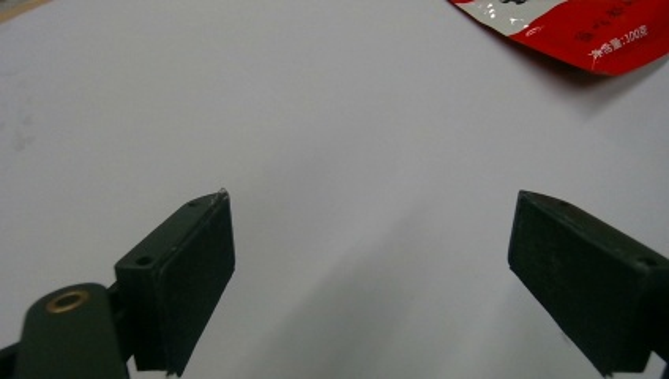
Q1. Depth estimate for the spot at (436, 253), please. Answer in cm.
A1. 15 centimeters

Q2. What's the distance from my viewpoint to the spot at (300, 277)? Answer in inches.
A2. 6 inches

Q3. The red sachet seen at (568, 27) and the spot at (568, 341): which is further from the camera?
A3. the red sachet seen at (568, 27)

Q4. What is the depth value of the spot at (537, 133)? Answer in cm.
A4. 18 centimeters

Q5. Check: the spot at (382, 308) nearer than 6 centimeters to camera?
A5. nope

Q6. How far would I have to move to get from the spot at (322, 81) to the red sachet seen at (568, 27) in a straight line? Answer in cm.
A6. 15 centimeters

